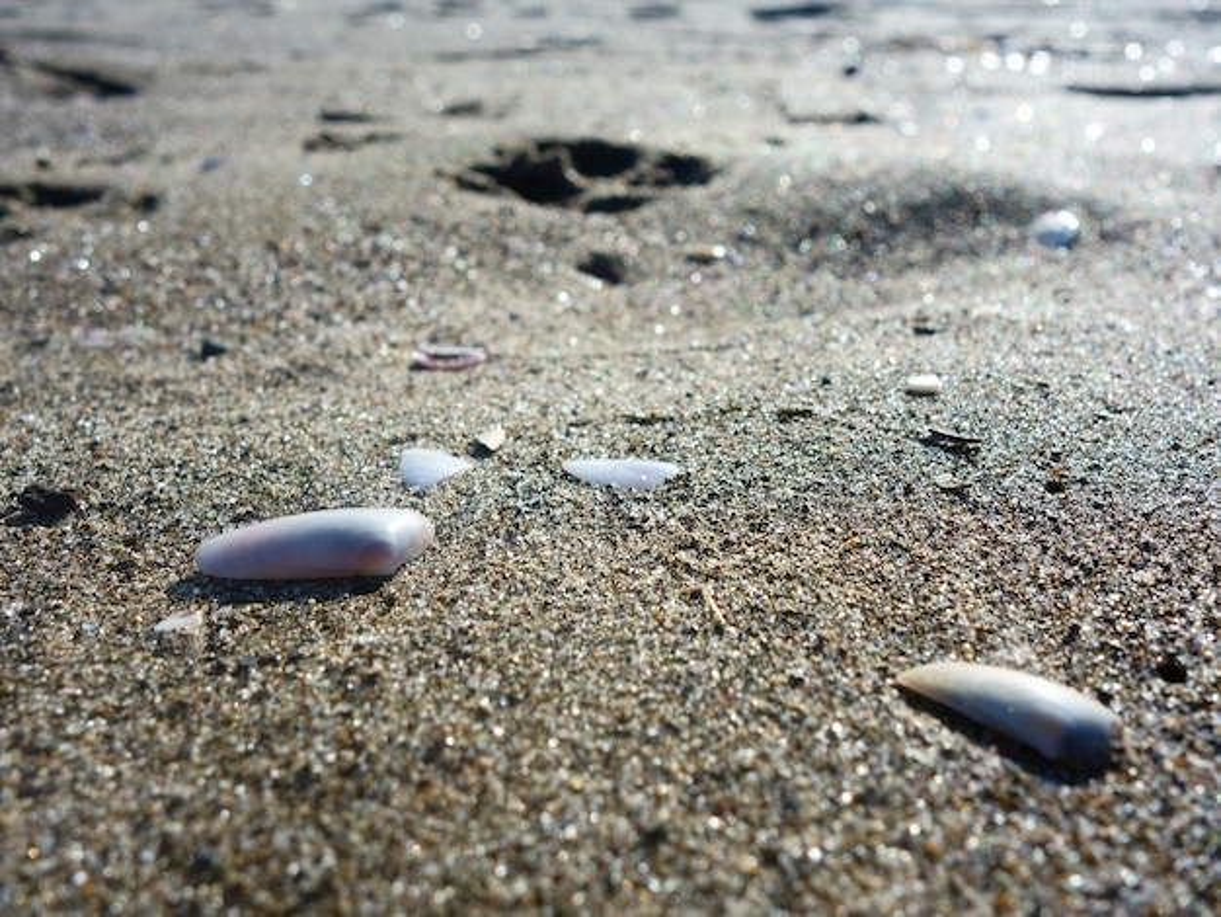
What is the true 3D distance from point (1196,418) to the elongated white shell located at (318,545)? Approx. 5.4 inches
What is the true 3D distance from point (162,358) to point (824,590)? Approx. 5.2 inches
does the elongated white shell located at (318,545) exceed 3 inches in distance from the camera Yes
